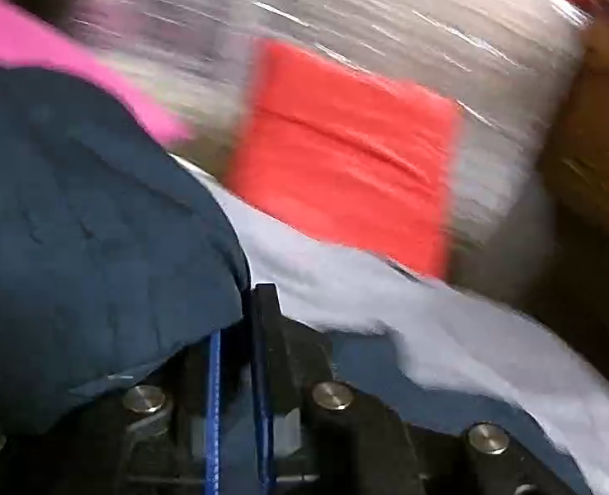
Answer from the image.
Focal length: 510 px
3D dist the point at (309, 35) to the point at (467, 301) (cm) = 54.4
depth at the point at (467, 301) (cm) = 76.2
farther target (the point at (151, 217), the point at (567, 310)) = point at (567, 310)
